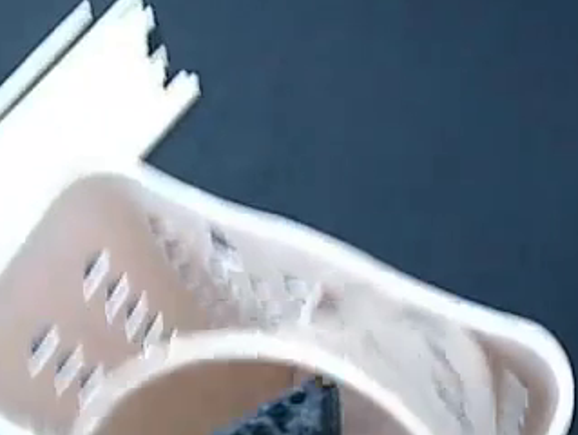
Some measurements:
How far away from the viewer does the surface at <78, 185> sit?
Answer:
0.247 m
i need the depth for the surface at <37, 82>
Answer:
0.470 m
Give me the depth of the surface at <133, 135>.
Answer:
0.439 m
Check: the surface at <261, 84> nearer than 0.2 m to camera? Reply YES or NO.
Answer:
NO
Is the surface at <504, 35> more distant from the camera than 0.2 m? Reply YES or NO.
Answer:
YES
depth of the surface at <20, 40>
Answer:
0.482 m
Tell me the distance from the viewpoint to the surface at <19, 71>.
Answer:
0.472 m
